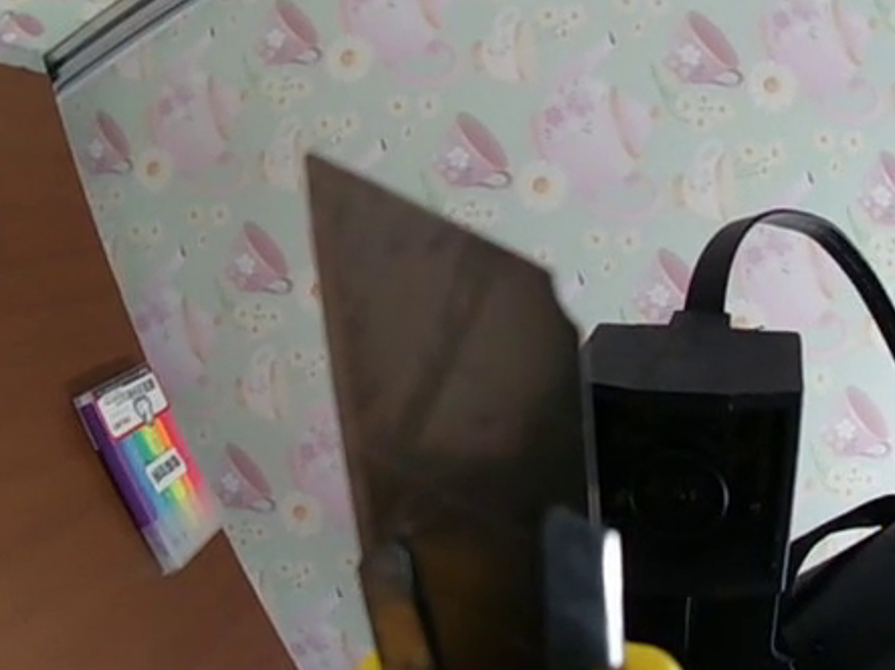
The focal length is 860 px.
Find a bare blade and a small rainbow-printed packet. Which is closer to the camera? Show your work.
Bare blade: at (449, 329), depth ≈ 6.2 cm
Small rainbow-printed packet: at (124, 416), depth ≈ 53.7 cm
Depths: 6.2 < 53.7
Closer: bare blade
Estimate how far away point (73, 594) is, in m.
0.430
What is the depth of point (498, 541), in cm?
6.4
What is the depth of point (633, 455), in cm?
14.6
